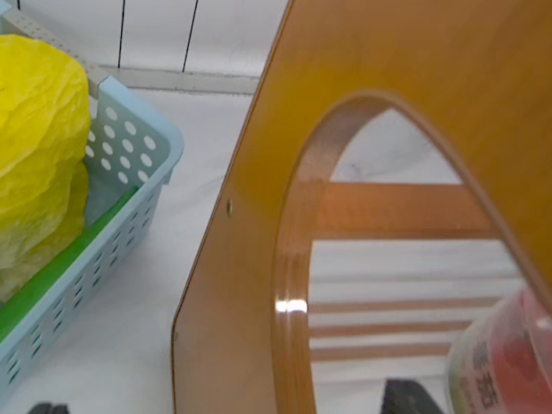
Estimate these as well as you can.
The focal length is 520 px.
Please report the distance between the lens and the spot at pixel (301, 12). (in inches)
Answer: Around 5 inches.
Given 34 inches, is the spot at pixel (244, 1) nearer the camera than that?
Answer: yep
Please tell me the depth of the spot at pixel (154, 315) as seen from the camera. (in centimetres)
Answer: The depth is 32 centimetres.
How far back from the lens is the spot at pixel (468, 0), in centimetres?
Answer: The depth is 8 centimetres.
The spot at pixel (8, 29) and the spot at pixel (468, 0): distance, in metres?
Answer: Straight line: 0.30 metres.
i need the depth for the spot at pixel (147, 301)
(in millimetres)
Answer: 322 millimetres.
